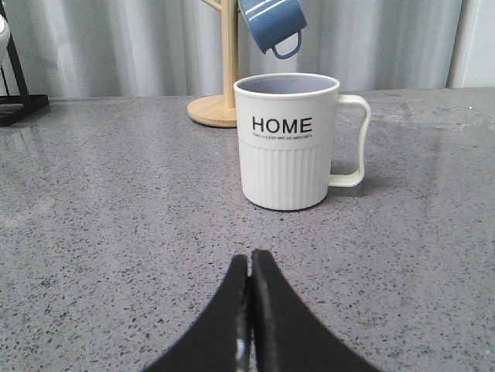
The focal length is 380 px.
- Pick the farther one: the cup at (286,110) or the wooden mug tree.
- the wooden mug tree
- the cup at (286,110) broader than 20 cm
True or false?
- false
